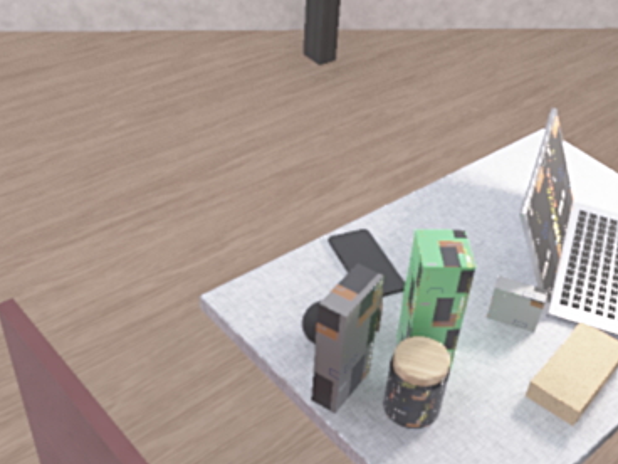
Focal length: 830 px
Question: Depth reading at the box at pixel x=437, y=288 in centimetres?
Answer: 104.9

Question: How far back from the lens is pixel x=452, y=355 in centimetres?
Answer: 113.7

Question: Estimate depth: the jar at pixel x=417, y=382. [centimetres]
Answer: 102.4

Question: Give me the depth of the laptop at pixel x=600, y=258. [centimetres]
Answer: 134.9

